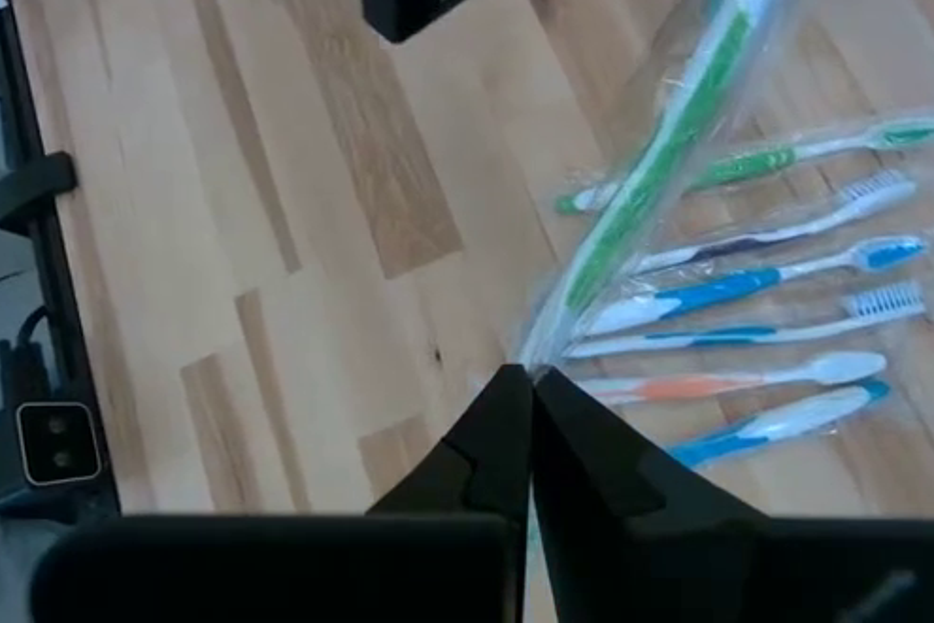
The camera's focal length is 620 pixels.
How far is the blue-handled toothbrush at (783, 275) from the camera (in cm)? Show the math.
Real span ≈ 16.0 cm
Edges: (595, 317), (927, 243)
Apparent span = √((927 - 595)² + (317 - 243)²) = 340 px
Distance from the camera = focal length · real span / apparent span = 620 · 16.0 / 340 = 29.2 cm
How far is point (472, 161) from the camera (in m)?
0.34
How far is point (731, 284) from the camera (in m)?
0.30
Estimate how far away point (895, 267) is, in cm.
29.0
